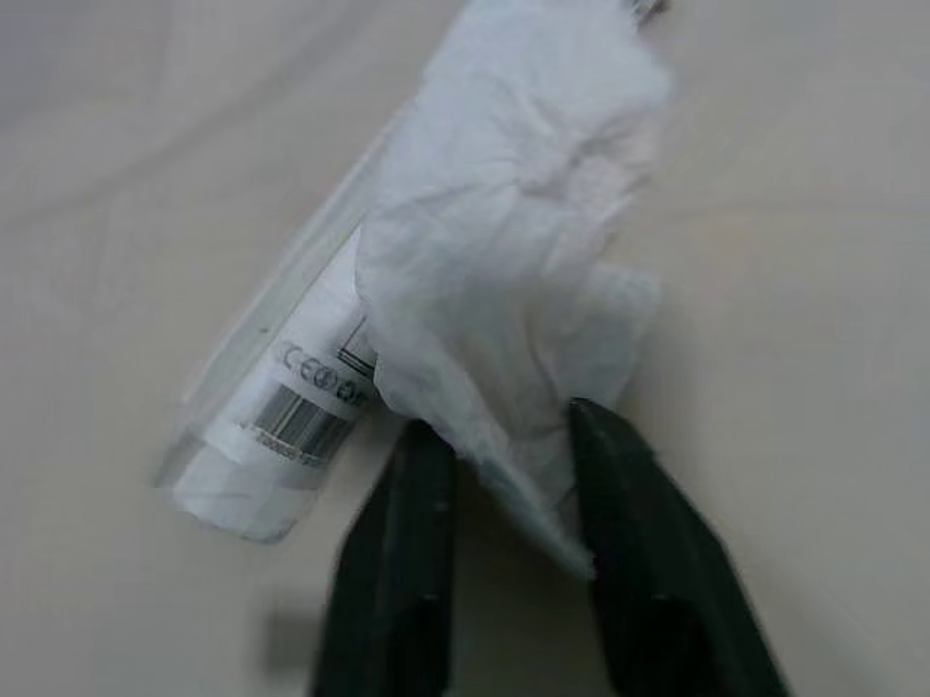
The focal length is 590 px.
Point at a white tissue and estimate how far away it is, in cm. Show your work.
Position in the image: (518, 156)
Endpoints: (363, 229), (654, 300)
Size in the image = √((654 − 363)² + (300 − 229)²) = 300 px
Actual size ≈ 5.2 cm
Distance from the camera = focal length × actual size / size in the image = 590 × 5.2 / 300 = 10.2 cm
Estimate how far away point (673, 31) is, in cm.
11.6
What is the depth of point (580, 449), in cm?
9.1
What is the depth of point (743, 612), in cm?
6.5
